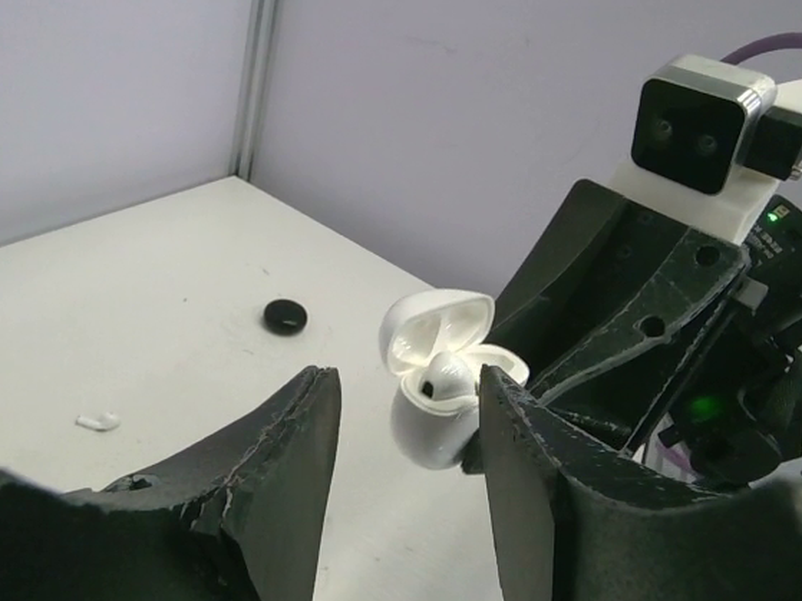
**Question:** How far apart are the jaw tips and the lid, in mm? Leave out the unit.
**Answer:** 20

